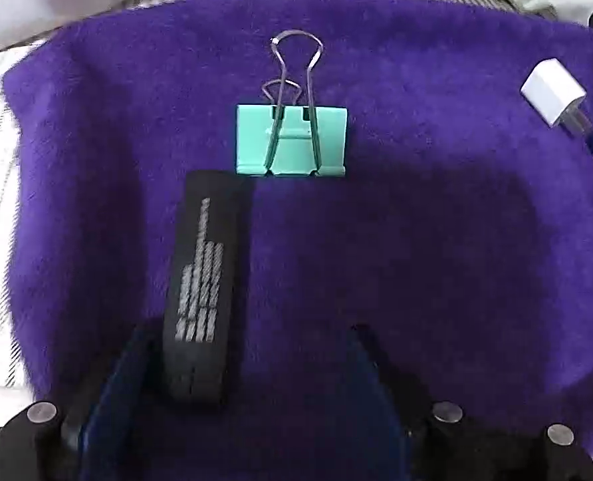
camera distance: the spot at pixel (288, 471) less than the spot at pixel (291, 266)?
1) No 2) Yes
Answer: 2
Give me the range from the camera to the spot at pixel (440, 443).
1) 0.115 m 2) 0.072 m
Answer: 2
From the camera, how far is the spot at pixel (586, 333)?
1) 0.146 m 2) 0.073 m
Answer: 1
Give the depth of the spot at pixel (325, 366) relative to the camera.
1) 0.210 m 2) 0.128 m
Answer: 2
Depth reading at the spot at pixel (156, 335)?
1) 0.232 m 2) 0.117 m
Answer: 2
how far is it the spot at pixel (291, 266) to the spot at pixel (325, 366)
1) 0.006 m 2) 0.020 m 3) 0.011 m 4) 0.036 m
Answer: 4
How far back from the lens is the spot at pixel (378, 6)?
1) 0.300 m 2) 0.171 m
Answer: 2
